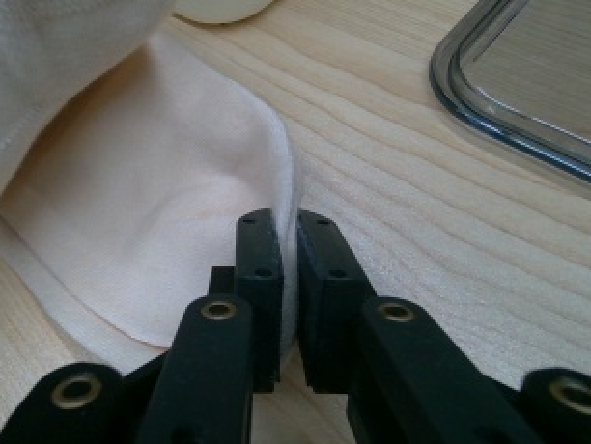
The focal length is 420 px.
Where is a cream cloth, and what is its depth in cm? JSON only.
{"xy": [161, 159], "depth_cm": 11.7}
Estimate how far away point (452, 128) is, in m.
0.134
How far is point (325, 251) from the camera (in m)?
0.082
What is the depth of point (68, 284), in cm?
10.3
